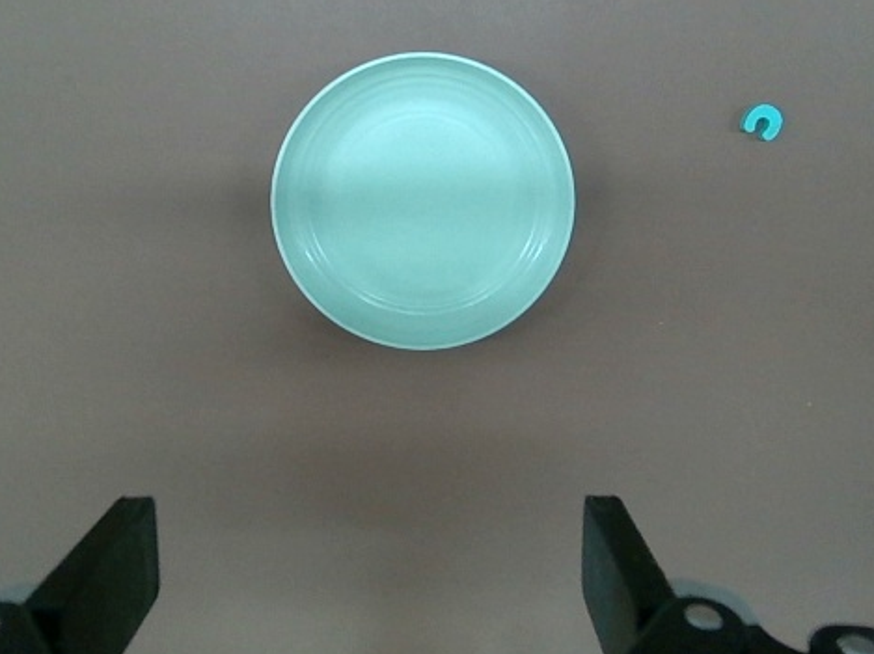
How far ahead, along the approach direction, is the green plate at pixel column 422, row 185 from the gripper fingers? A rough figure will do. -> 0.33 metres
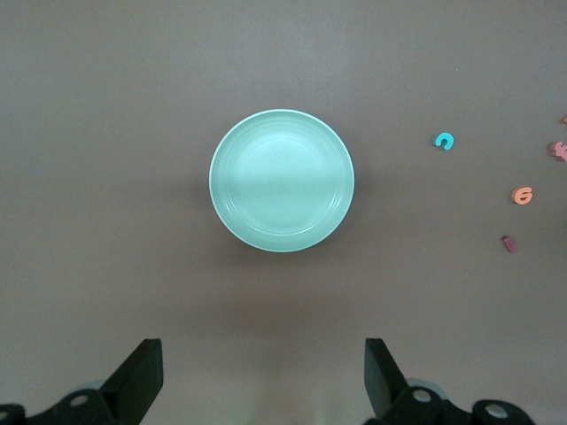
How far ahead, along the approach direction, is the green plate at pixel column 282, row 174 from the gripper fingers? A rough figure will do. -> 0.33 metres
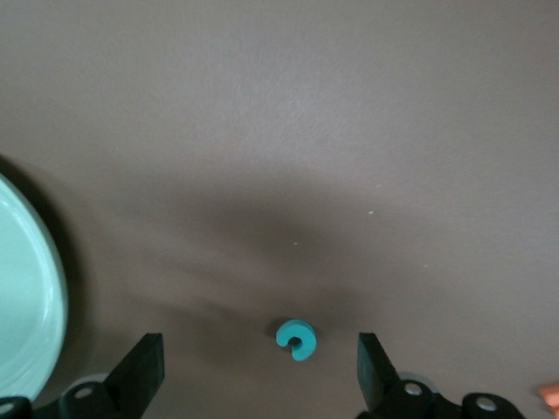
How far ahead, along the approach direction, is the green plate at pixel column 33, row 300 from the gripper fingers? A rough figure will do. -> 0.04 metres
